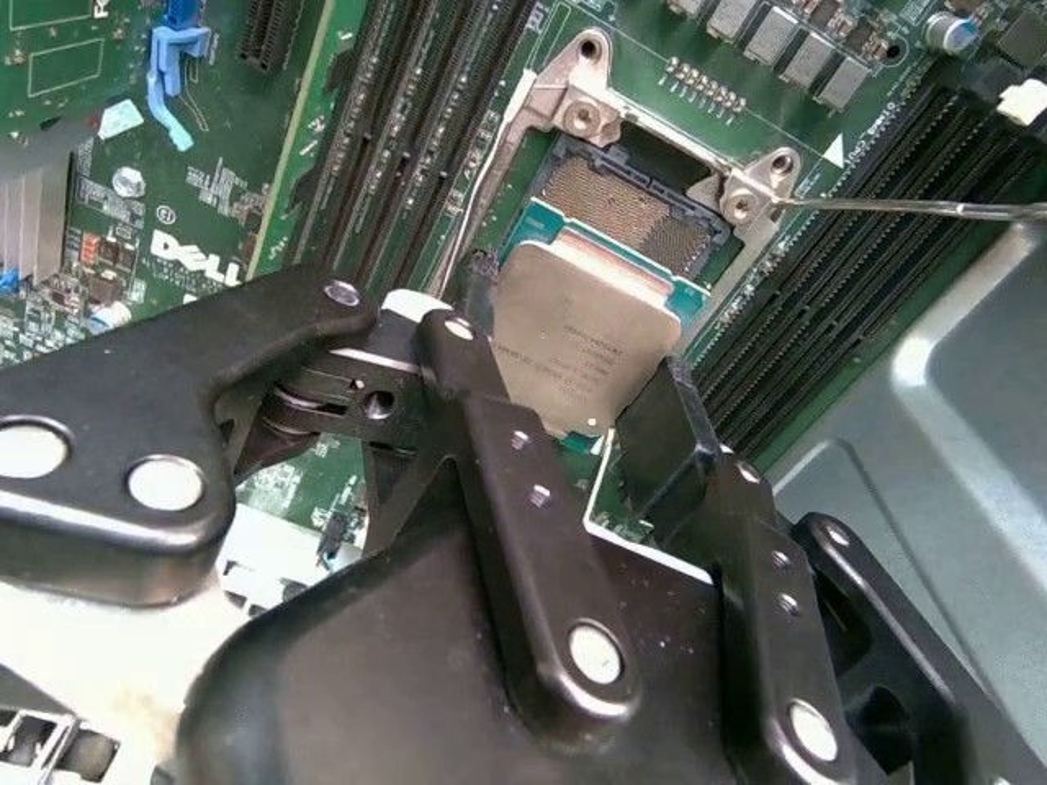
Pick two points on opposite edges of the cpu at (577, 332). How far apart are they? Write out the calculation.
Real size ≈ 4.2 cm
Opposite edges: (496, 287), (652, 374)
Size in pixels = √((652 − 496)² + (374 − 287)²) = 179 px
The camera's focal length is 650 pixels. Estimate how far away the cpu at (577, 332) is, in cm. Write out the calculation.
Distance = focal length × real size / size in pixels = 650 × 4.2 / 179 = 15.3 cm
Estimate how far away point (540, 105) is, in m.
0.154
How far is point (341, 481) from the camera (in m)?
0.231
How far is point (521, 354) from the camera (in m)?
0.149
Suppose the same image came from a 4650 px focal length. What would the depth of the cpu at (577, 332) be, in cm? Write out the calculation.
Distance = focal length × real size / size in pixels = 4650 × 4.2 / 179 = 109.1 cm
